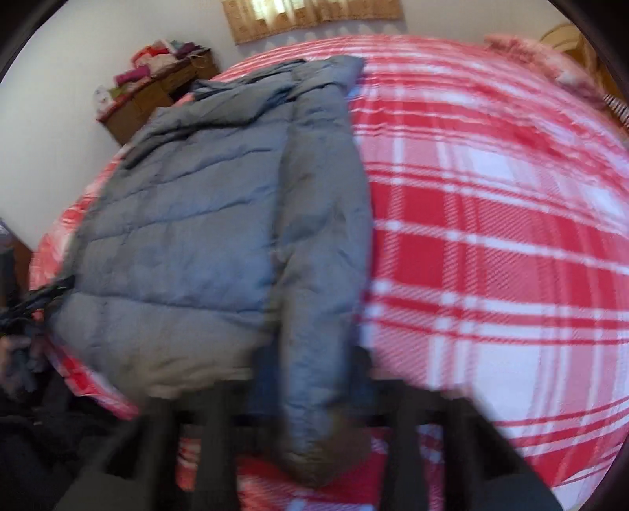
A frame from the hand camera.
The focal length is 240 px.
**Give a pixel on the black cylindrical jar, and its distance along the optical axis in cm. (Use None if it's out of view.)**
None

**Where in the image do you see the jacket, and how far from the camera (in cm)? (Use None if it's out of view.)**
(188, 219), 16.6 cm

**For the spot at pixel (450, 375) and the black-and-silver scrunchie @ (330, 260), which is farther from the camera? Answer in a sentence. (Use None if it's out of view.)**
None

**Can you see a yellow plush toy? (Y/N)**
N.

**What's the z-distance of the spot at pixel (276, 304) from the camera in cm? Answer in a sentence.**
It's roughly 11.9 cm from the lens.

